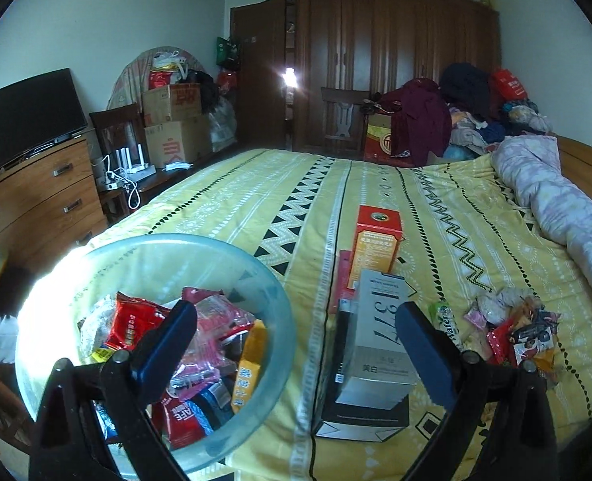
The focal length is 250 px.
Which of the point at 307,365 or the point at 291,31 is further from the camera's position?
the point at 291,31

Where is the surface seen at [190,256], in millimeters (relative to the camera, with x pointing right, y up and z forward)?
(-165, -25, 355)

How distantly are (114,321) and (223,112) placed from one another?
7.543 feet

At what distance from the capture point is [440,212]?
78.1cm

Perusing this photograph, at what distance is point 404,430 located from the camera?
0.220 metres

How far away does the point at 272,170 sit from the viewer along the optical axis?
3.349 ft

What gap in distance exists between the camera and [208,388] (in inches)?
8.00

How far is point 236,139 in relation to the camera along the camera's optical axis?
2067 mm

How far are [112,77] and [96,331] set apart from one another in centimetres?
179.8

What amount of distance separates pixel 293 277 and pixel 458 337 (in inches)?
13.43

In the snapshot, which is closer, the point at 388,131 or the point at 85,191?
the point at 85,191

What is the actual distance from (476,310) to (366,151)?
1556mm

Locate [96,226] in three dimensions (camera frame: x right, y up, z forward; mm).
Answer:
(-1025, 71, 949)

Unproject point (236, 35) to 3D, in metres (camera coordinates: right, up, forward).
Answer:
(-0.676, 2.379, 2.020)

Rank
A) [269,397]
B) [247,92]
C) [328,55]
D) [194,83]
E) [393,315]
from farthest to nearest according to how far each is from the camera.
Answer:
[247,92] > [328,55] > [194,83] > [393,315] > [269,397]

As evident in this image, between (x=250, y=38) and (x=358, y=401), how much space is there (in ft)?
9.898

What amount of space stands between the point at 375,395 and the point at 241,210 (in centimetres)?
60.8

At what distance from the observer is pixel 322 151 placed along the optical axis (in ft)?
6.602

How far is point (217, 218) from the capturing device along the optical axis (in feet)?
2.125

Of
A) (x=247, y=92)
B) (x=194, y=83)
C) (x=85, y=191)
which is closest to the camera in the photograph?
(x=85, y=191)

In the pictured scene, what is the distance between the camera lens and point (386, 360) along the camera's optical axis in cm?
18.8

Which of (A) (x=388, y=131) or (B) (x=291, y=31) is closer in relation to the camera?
(A) (x=388, y=131)

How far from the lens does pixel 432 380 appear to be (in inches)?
2.54
